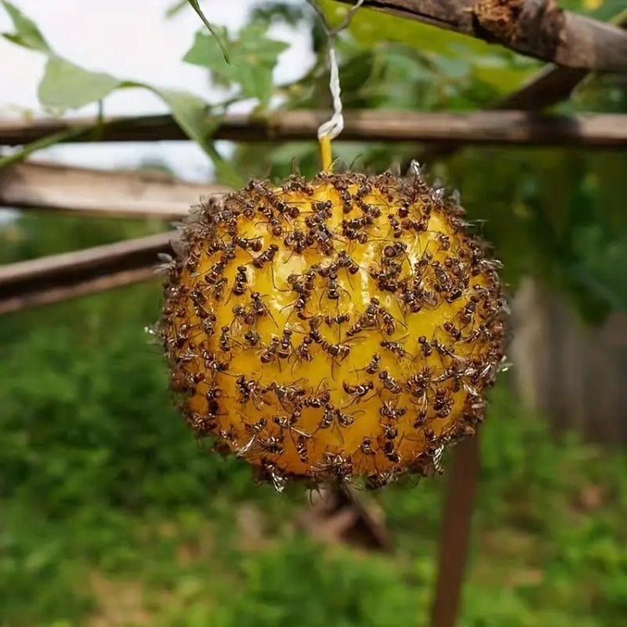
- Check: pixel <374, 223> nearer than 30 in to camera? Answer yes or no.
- yes
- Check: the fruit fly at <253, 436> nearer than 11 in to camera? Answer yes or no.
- no
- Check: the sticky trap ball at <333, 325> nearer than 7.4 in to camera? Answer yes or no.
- no
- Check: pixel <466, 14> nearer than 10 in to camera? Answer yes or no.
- no
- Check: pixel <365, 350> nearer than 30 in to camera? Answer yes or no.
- yes
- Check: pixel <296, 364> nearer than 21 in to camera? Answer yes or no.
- yes
